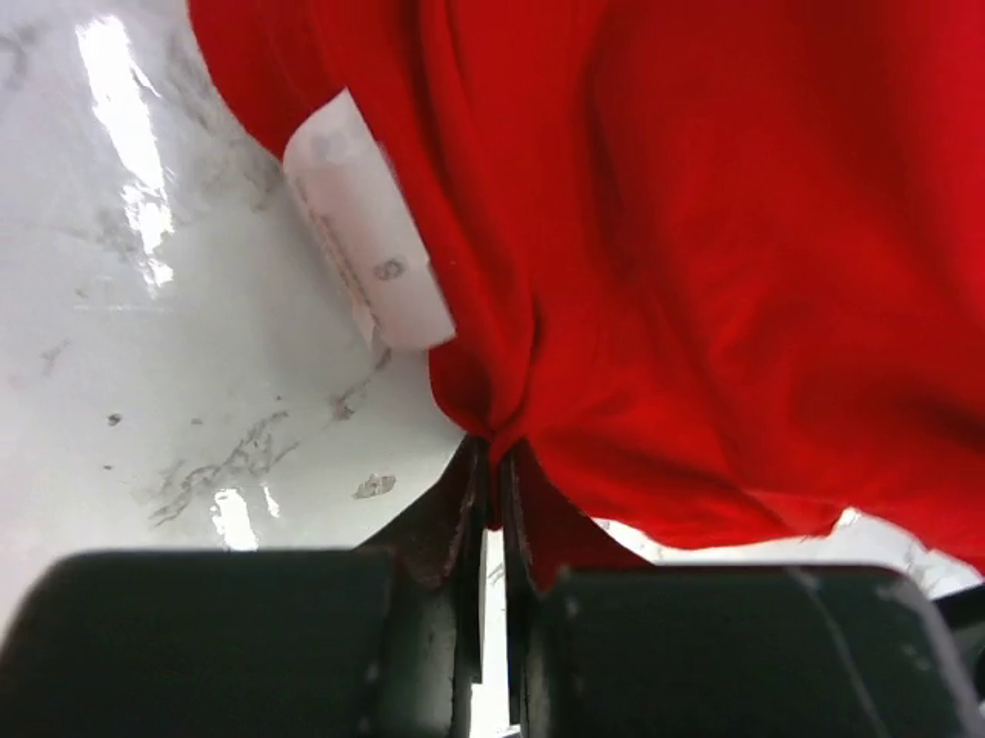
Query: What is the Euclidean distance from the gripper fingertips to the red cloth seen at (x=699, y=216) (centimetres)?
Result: 7.1 cm.
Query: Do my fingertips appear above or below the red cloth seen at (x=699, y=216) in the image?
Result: Below.
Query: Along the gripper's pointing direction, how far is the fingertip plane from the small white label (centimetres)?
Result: 1.0 cm.
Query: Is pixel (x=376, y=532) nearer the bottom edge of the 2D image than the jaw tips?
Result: Yes.
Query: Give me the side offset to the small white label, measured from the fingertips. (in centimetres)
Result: Left by 2.6 cm.
